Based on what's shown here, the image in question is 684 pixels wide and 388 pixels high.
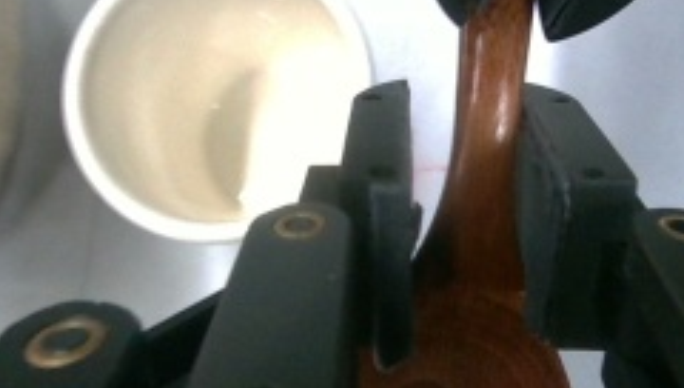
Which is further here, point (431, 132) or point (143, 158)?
point (431, 132)

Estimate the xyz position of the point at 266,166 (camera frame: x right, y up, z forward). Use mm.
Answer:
(-22, 8, 193)

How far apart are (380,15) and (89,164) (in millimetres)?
106

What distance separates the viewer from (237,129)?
0.192 meters

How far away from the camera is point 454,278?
0.289ft

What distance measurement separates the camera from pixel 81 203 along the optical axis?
20.5 centimetres

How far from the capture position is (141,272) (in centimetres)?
20.0

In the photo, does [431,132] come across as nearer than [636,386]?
No

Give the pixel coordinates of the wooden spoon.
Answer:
(483, 323)

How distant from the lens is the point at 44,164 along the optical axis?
0.684 feet

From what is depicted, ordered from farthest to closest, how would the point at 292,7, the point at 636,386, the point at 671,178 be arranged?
the point at 671,178
the point at 292,7
the point at 636,386

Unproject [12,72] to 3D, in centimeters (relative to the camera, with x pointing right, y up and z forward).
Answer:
(-9.3, 3.5, 18.8)

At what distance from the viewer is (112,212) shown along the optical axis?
8.02 inches

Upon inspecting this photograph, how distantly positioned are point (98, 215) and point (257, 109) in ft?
0.200

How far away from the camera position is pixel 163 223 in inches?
5.00

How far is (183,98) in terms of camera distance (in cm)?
17.0

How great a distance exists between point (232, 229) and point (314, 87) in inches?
3.16
